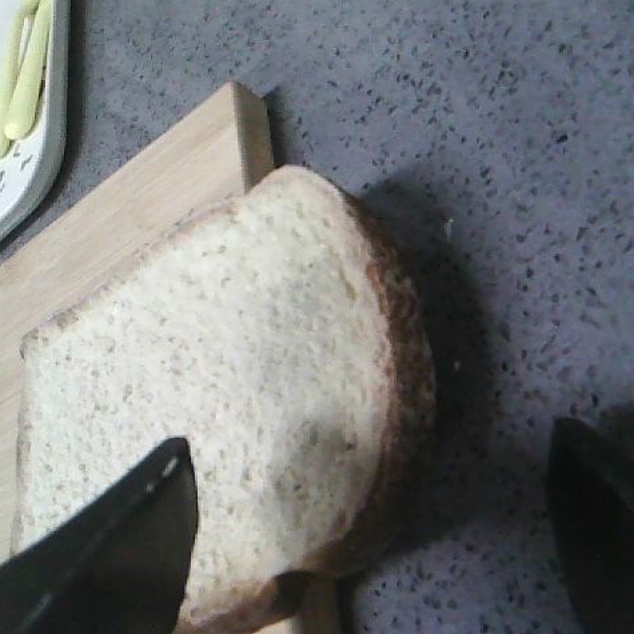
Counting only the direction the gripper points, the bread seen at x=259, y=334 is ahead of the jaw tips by 43 mm.
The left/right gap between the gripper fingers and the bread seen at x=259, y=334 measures 28 mm to the left.
